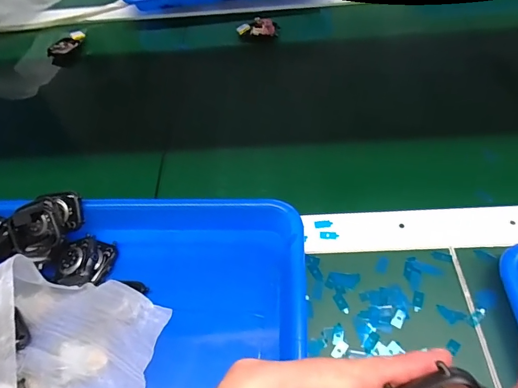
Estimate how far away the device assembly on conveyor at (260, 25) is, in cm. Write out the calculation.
Endpoints: (237, 27), (279, 28)
Physical size ≈ 6.2 cm
Size in the image = √((279 - 237)² + (28 - 27)²) = 42 px
Focal length ≈ 390 px
Distance from the camera = focal length · physical size / size in the image = 390 · 6.2 / 42 = 57.6 cm
